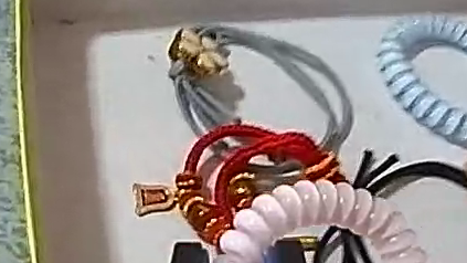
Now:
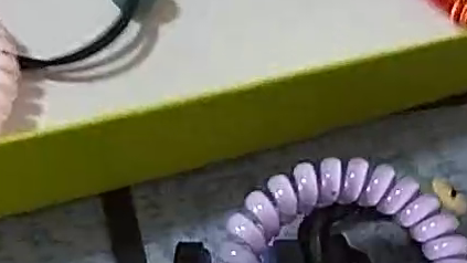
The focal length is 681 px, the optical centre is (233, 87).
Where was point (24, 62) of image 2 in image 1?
out of view
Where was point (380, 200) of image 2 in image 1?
out of view
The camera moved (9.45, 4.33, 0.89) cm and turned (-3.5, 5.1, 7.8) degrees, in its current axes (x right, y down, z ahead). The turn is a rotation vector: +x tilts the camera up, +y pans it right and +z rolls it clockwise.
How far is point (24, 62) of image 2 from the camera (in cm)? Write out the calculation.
In image 1: out of view, so can't triangulate
Depth ≈ 16.3 cm
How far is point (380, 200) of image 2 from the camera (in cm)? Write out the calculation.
In image 1: out of view, so can't triangulate
Depth ≈ 14.1 cm
